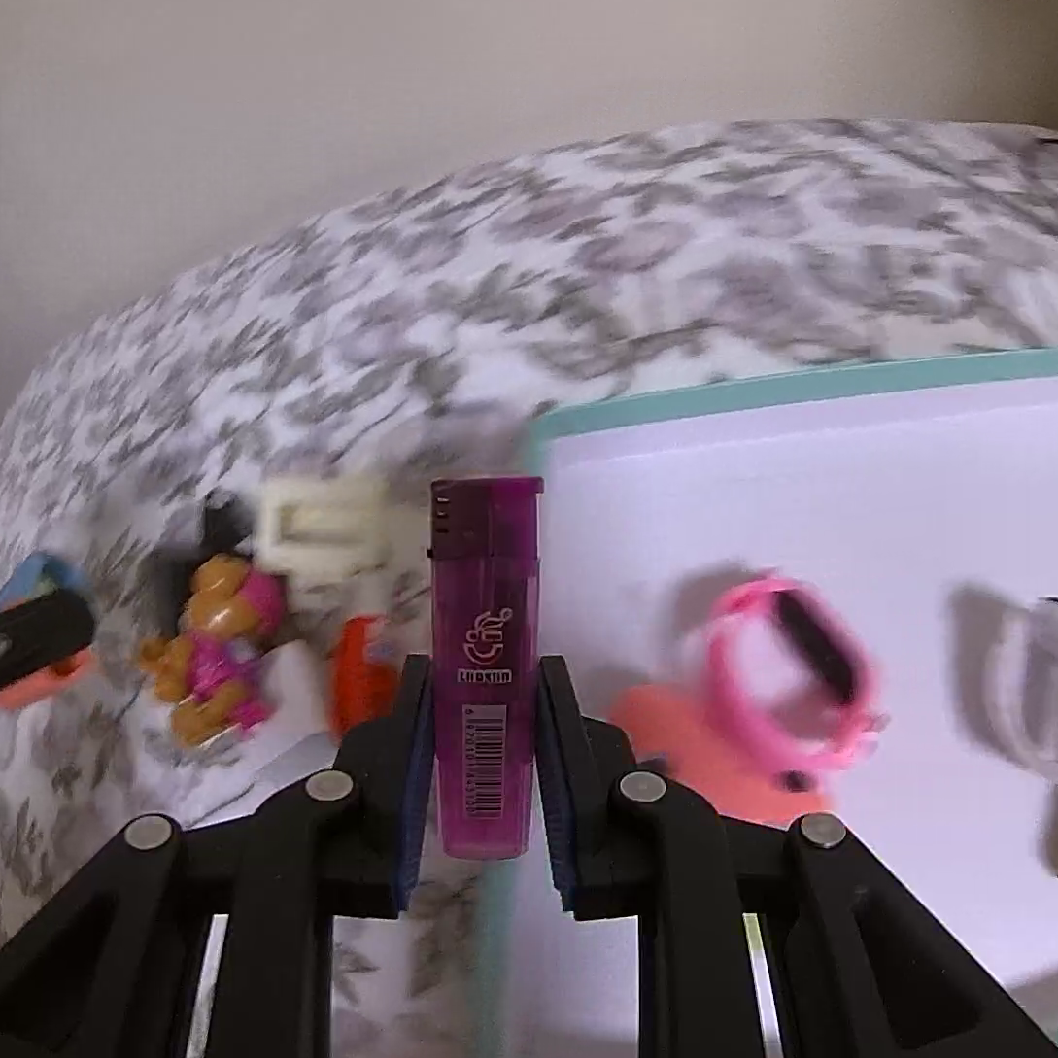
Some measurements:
Question: In this image, is the purple lighter narrower than 31mm? Write 1 for yes and 0 for no.
Answer: 1

Question: Please tell me the depth of the purple lighter as seen from the camera. Report lengths in millimeters.
Answer: About 105mm from the camera.

